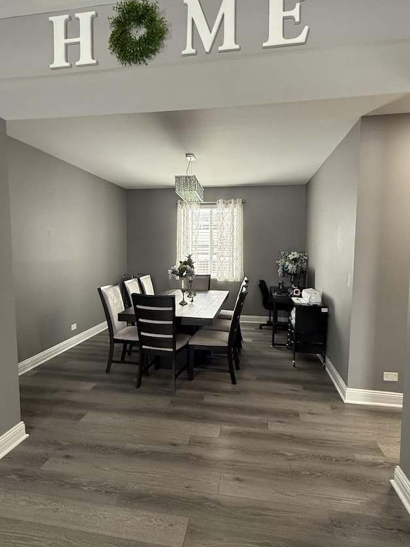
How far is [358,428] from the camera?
2.44 metres

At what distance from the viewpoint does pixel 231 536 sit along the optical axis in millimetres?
1511

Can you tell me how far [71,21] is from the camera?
1.69m

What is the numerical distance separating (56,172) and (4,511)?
3.72 metres

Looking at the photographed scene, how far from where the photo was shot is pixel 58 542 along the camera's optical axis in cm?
147

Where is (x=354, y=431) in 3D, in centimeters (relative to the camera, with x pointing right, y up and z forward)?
(119, -125, 240)

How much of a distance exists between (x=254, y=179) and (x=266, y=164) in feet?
3.11

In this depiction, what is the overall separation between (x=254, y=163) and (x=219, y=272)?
233cm

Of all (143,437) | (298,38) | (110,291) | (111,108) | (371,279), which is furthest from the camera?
(110,291)

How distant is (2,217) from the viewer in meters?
2.07

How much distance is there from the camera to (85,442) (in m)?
2.22

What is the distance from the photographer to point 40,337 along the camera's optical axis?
3.80 m

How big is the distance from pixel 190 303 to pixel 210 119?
2.15 m

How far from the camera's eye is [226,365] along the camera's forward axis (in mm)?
3735

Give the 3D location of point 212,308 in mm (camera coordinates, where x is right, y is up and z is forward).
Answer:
(84, -410, 3552)

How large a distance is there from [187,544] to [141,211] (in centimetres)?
560

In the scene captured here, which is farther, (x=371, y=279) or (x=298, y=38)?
(x=371, y=279)

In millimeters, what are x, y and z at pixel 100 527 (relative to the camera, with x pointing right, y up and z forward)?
(-541, -1304, 1552)

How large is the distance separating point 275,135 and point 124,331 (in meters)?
2.75

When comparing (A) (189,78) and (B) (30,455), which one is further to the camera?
(B) (30,455)

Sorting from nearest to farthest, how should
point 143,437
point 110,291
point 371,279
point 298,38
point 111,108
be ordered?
1. point 298,38
2. point 111,108
3. point 143,437
4. point 371,279
5. point 110,291

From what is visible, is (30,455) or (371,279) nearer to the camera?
(30,455)

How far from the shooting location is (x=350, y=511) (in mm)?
1669
